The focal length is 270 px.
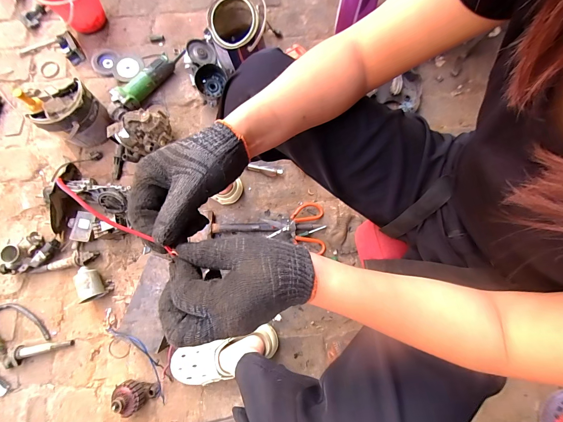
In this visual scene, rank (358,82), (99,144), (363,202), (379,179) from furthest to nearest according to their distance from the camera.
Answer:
(99,144), (363,202), (379,179), (358,82)

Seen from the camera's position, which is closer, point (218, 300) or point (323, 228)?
point (218, 300)

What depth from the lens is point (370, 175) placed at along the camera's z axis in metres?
0.447

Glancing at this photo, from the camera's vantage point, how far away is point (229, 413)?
697mm

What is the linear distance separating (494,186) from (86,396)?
3.276 feet

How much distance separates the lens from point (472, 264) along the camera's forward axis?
0.370 metres

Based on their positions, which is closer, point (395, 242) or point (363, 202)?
point (363, 202)

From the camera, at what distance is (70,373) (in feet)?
2.331

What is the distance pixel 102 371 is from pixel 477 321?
0.867m

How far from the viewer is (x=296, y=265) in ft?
0.776

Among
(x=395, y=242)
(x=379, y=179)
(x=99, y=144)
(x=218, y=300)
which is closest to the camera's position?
(x=218, y=300)

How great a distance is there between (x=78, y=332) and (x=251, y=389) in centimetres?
56.2

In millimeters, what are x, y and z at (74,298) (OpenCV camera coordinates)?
(-571, 242, 749)

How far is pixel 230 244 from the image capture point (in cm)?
23.5

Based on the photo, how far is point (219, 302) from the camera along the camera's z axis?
0.202m

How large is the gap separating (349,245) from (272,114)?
1.887 feet

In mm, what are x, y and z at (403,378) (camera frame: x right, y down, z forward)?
(168, 232, 375)

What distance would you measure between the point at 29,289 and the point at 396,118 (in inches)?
39.47

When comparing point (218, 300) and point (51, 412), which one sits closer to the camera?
point (218, 300)

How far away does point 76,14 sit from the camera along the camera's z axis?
31.76 inches

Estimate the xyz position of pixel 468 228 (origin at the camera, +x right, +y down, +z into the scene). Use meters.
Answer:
(0.256, 0.024, 0.371)

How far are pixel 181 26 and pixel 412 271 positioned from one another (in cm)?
103.2

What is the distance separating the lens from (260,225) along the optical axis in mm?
782
